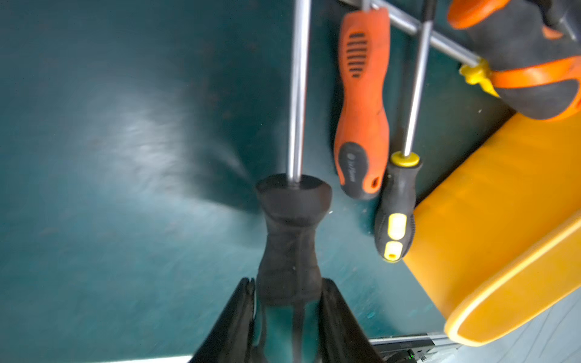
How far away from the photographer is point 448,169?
0.153 meters

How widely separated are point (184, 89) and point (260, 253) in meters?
0.103

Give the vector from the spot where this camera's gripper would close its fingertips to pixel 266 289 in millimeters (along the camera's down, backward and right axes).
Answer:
(-13, 24, -7)

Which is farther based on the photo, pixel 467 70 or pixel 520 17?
pixel 467 70

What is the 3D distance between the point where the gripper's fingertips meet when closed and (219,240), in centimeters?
5.3

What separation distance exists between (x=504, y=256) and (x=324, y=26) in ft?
0.463

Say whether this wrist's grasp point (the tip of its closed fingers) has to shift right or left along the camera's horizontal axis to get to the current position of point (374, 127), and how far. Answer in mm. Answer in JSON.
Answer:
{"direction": "right", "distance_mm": 39}

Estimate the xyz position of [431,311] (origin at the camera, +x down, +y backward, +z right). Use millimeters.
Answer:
(184, -297, 210)

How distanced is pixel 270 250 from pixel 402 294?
0.790 feet

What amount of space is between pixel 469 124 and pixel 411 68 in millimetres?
69

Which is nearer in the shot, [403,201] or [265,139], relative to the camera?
[265,139]

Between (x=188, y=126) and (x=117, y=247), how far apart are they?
0.076 meters

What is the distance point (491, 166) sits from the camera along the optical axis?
0.431ft

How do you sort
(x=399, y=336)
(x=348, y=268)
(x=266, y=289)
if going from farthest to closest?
(x=399, y=336), (x=348, y=268), (x=266, y=289)

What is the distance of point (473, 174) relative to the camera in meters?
0.137

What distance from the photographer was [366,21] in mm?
76

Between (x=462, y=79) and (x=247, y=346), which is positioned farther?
(x=462, y=79)

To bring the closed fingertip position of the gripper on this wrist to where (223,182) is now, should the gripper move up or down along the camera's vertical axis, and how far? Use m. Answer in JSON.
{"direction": "up", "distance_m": 0.048}

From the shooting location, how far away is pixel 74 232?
9.8 centimetres

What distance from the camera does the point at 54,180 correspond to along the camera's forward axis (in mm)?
85

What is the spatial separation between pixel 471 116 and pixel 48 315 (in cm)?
28.3

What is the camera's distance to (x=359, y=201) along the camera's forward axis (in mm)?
142

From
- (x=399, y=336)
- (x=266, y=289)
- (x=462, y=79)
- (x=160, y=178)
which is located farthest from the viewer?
(x=399, y=336)

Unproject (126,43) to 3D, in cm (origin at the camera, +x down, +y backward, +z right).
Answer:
(-4.4, -7.1, -5.7)

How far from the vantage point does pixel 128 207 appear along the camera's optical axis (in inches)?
3.92

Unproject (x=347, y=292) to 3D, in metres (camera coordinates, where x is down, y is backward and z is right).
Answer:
(0.107, -0.200, 0.059)

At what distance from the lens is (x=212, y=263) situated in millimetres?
132
